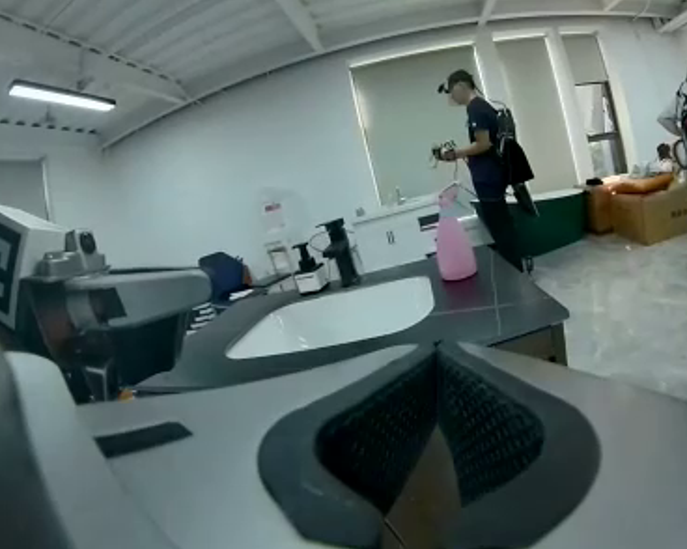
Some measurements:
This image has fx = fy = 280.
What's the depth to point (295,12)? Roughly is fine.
197 cm

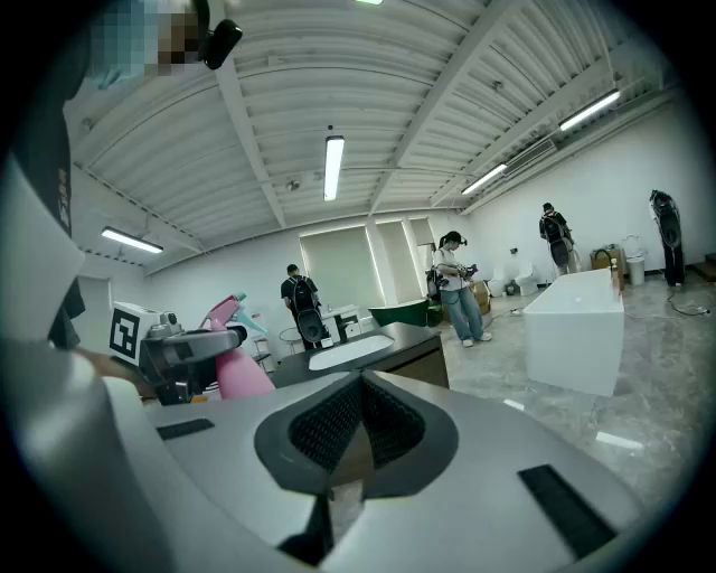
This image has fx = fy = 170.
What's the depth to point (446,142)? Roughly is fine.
206 cm

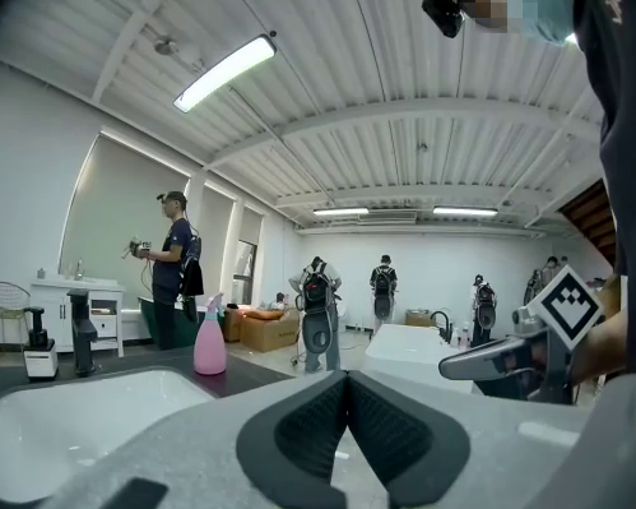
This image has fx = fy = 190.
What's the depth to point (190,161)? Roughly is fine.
286 cm

